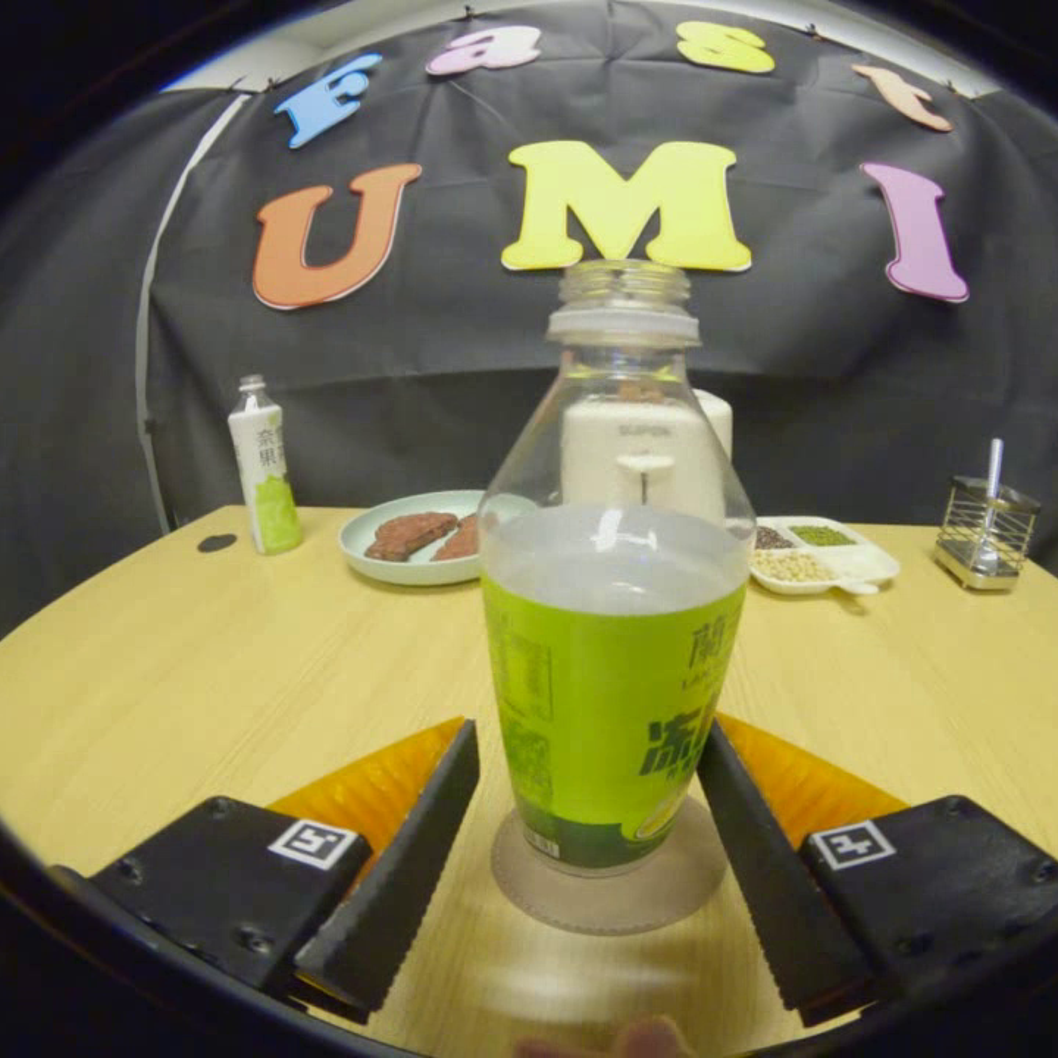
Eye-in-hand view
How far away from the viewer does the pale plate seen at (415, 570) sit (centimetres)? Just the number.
36.1

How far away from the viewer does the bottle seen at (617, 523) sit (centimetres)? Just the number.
8.9

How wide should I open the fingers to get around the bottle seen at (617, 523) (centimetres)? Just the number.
5.6

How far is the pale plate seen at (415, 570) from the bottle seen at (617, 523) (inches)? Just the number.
12.3

